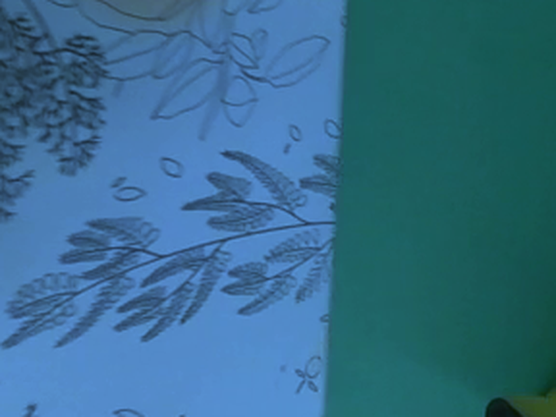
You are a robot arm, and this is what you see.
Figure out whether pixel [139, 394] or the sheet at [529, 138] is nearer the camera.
pixel [139, 394]

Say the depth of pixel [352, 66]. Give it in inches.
7

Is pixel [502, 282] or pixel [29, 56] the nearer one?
pixel [29, 56]

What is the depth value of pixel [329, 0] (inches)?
6

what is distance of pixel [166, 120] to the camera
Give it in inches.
5

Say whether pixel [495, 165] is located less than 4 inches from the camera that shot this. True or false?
false

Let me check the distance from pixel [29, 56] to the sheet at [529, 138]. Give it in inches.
4

